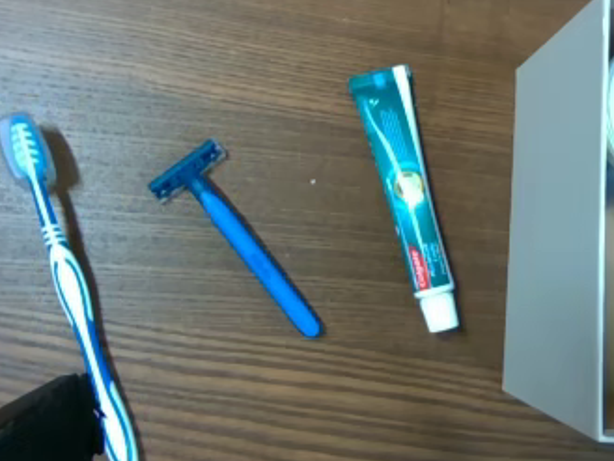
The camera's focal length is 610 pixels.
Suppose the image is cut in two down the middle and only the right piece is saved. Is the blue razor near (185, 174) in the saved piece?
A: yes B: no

B

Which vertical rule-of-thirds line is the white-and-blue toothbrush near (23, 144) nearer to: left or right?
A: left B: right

A

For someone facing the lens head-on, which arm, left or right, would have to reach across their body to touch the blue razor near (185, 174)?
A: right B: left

B

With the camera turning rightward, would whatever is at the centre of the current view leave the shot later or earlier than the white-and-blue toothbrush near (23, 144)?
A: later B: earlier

A

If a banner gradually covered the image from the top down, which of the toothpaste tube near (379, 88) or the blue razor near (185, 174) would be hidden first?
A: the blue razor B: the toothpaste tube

B

